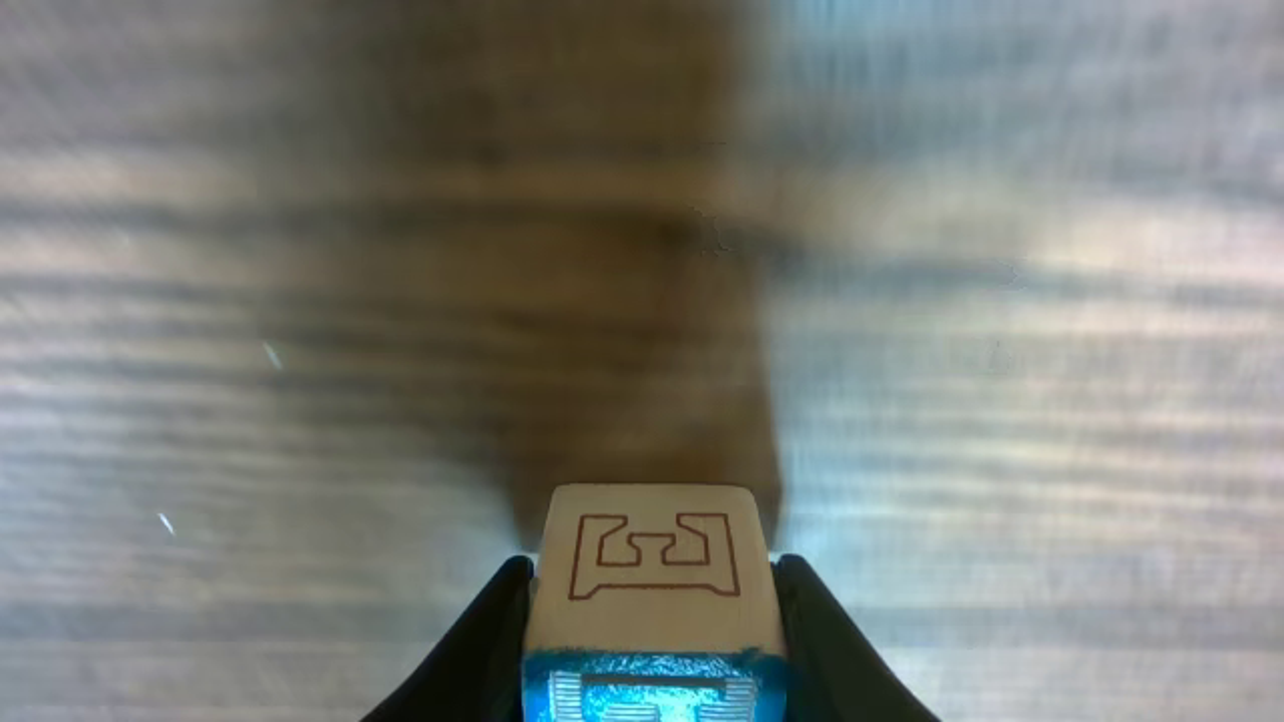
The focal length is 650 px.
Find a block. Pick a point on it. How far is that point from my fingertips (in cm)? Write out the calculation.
Where the fingertips would meet: pixel (639, 593), depth ≈ 9.5 cm
Block: pixel (653, 628), depth ≈ 7.5 cm
Forward = object depth - fingertip depth = 7.5 - 9.5 = -2.0 cm
Right of the fingertips ≈ 0.2 cm
Down from the fingertips ≈ -0.3 cm
Distance = √(forward² + right² + down²) = √((-2.0)² + 0.2² + (-0.3)²) = 2.0 cm
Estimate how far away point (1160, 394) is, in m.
0.090
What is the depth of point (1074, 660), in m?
0.115
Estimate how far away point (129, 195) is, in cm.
7.9
